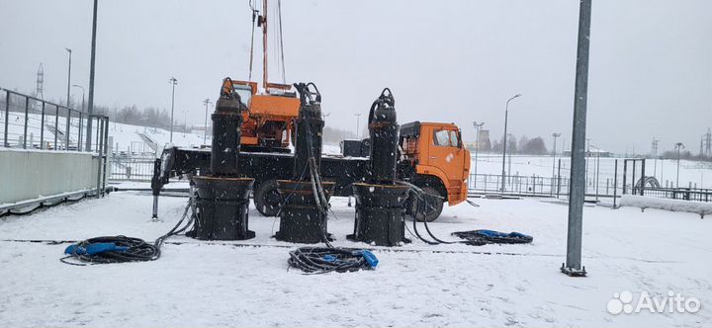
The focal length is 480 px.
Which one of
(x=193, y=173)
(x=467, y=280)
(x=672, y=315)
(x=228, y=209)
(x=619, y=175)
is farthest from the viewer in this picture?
(x=619, y=175)

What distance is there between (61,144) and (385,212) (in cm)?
1036

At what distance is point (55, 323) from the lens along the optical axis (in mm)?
4293

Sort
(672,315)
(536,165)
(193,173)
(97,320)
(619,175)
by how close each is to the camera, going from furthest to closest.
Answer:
1. (536,165)
2. (619,175)
3. (193,173)
4. (672,315)
5. (97,320)

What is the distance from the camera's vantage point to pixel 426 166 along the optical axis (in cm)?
1327

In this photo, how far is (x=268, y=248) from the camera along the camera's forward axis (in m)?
8.15

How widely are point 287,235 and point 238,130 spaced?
2280 mm

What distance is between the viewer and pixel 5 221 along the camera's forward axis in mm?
9711

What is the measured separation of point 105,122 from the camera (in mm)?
15484

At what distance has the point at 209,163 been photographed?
12055 millimetres

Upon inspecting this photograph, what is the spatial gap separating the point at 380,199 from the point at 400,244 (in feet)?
3.03

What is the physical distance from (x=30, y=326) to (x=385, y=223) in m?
5.70

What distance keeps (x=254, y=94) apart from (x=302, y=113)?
589cm

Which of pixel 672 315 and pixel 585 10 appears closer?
pixel 672 315

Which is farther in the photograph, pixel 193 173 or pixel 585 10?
pixel 193 173

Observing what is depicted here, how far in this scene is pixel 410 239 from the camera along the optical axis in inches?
376

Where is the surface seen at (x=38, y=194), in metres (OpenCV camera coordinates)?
(-7.44, 0.71, 11.30)

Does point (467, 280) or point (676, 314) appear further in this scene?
point (467, 280)

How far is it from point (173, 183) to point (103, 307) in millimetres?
24576

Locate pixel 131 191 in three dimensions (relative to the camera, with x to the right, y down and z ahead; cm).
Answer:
(-921, 111, 1975)

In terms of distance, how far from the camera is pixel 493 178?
5075cm

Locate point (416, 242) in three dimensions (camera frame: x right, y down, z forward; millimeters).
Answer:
(1178, 1523, 9352)

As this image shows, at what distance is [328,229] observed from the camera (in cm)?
1080
